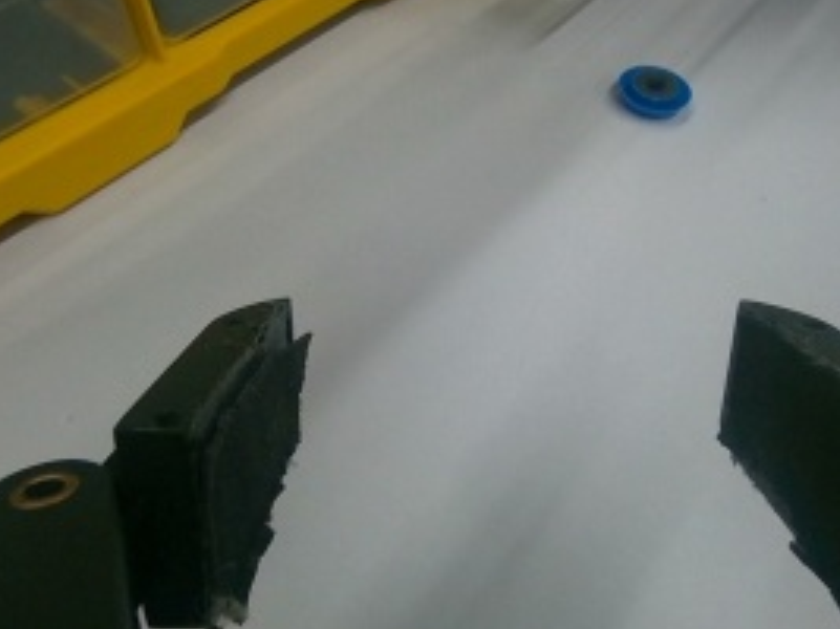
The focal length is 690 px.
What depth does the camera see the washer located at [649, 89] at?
27.6 cm
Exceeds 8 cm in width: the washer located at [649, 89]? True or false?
false
